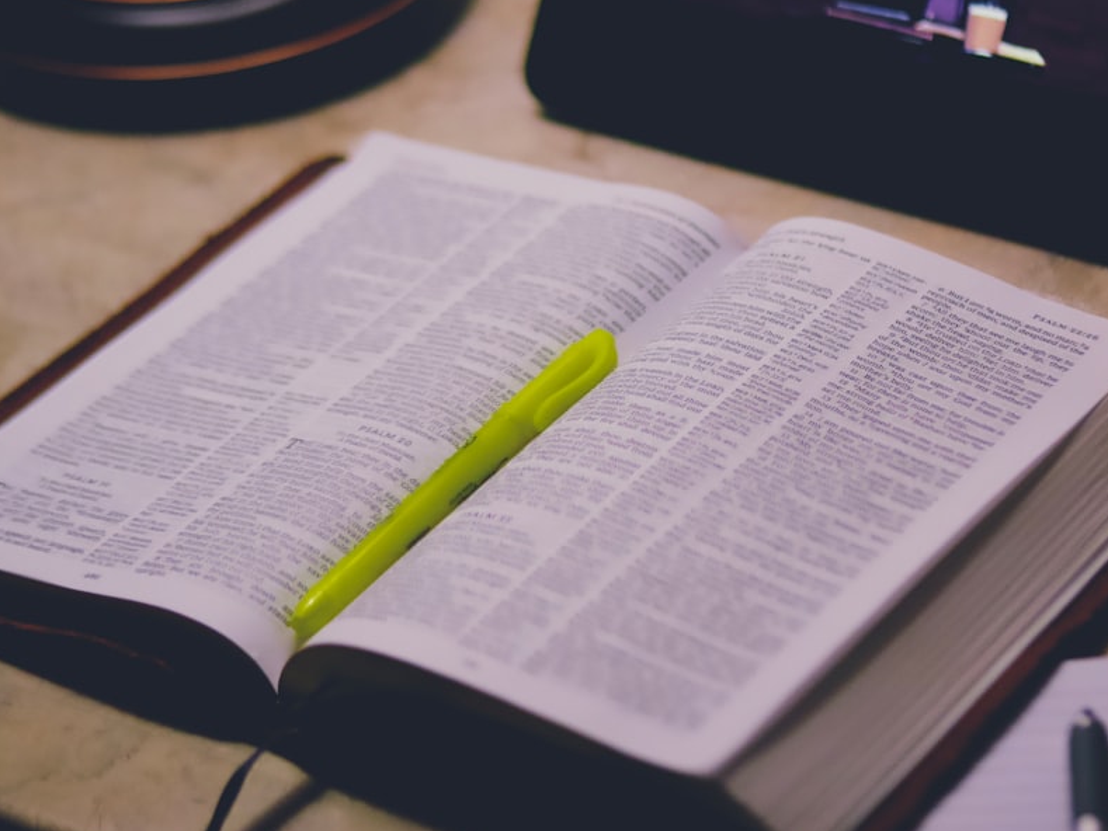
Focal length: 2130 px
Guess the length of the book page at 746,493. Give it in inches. I'd say 8.2 in.
